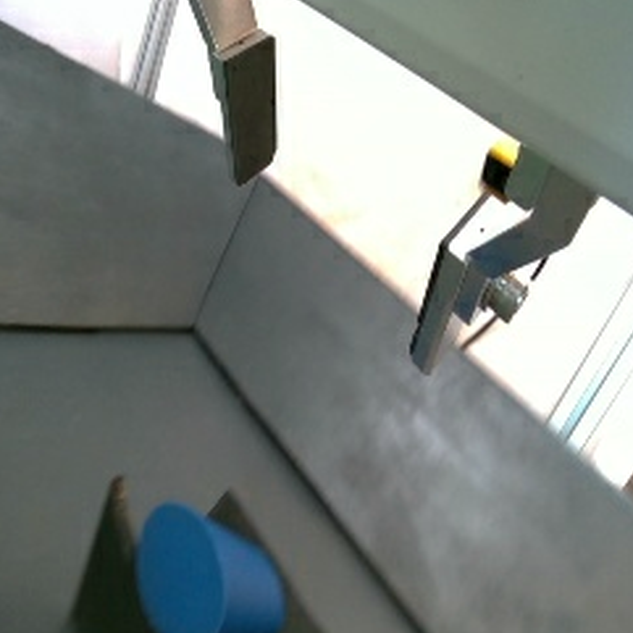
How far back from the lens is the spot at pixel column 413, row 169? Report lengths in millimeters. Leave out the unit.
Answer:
588
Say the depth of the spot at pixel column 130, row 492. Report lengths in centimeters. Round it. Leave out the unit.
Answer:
29
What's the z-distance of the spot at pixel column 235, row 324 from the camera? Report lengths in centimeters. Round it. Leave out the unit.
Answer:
50
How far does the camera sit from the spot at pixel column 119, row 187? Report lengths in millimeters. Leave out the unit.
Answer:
433
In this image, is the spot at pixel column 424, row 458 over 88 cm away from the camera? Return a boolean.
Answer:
false
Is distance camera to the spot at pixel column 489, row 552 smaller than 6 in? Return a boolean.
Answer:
false
